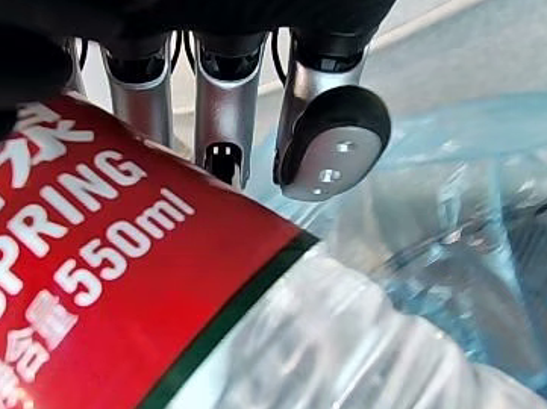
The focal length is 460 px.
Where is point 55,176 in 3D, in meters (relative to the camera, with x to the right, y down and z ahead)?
(-0.036, -0.005, 0.072)

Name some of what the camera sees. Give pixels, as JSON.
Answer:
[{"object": "bag", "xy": [511, 214]}]

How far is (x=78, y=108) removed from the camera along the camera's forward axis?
0.274 ft

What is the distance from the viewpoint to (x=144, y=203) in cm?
7.3

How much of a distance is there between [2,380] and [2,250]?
0.062 ft

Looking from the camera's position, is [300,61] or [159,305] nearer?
[159,305]

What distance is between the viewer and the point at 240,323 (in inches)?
2.59

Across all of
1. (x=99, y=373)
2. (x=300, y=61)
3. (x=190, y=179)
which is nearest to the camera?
(x=99, y=373)

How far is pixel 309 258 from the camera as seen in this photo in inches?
2.99

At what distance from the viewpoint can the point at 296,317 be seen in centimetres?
6.9

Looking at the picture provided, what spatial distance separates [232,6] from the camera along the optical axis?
0.073 meters

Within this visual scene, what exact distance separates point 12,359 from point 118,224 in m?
0.024

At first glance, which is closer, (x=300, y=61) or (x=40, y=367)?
(x=40, y=367)

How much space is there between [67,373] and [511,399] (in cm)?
6.8

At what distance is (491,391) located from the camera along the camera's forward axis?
0.079 meters

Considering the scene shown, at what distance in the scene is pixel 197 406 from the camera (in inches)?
2.43

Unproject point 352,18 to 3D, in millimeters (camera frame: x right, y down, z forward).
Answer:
(14, -33, 84)
